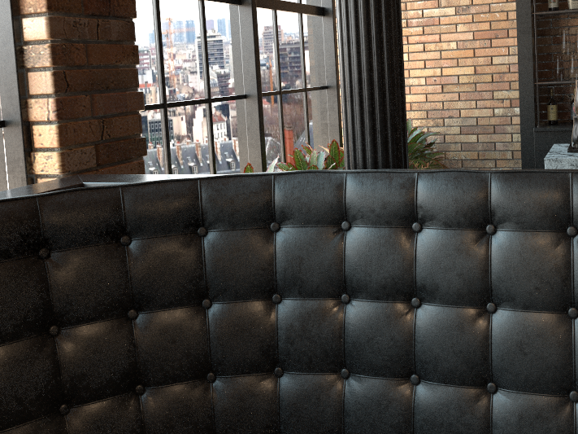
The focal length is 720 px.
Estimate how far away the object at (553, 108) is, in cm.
608.4
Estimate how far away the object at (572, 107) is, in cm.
598.9
